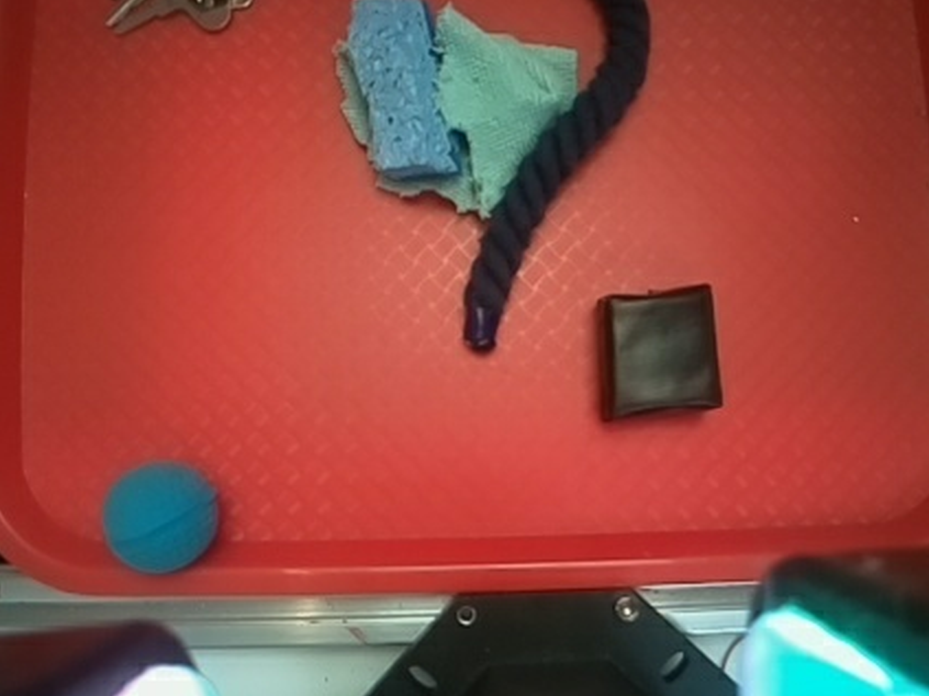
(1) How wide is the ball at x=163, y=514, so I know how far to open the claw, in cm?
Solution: About 3.7 cm.
